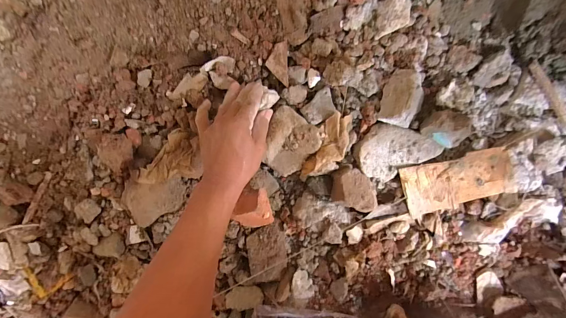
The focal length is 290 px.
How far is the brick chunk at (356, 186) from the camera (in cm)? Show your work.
Edges: (331, 192), (376, 192)
Real span ≈ 6.3 cm
Span in pixels = 376 − 331 = 45 px
Depth = focal length × real span / span in pixels = 290 × 6.3 / 45 = 40.6 cm
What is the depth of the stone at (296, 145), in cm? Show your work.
Edges: (303, 117), (268, 166)
Real span ≈ 8.5 cm
Span in pixels = √((303 − 268)² + (166 − 117)²) = 60 px
Depth = focal length × real span / span in pixels = 290 × 8.5 / 60 = 41.1 cm
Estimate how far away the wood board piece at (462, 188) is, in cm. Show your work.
Edges: (404, 194), (512, 168)
Real span ≈ 15.2 cm
Span in pixels = √((512 − 404)² + (194 − 168)²) = 111 px
Depth = focal length × real span / span in pixels = 290 × 15.2 / 111 = 39.7 cm
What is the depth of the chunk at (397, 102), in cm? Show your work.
Edges: (409, 69), (394, 125)
Real span ≈ 7.8 cm
Span in pixels = √((409 − 394)² + (125 − 69)²) = 58 px
Depth = focal length × real span / span in pixels = 290 × 7.8 / 58 = 39.0 cm
